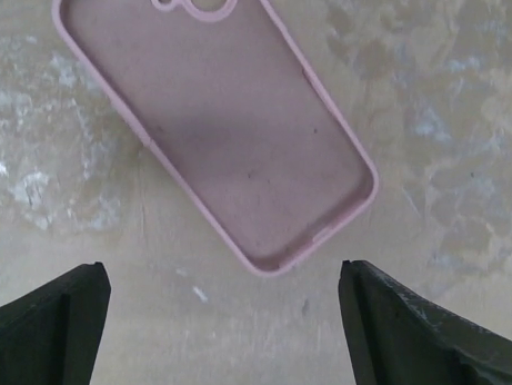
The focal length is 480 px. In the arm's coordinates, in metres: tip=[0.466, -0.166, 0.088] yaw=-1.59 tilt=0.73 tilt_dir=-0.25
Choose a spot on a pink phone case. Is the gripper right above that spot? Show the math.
Pink phone case: at (206, 76)
Going straight down, the gripper lands at: (200, 226)
Offset right in the picture ~ 0.003 m
Offset up in the picture ~ 0.067 m
Picture right, in the arm's axes = (cos(yaw), sin(yaw)) = (cos(-1.59), sin(-1.59)) = (-0.019, -1.000)
Picture up, in the arm's axes = (-sin(yaw), cos(yaw)) = (1.000, -0.019)
Move = offset right * picture right + offset up * picture up = 0.003 * (-0.019, -1.000) + 0.067 * (1.000, -0.019) = (0.067, -0.004) m
Goal = tip + move = (0.466, -0.166) + (0.067, -0.004) = (0.533, -0.170) m
Length of the move = sqrt(0.067**2 + (-0.004)**2) = 0.067 m
Lined up (within 0.02 m)? 0.067 >= 0.02, so no
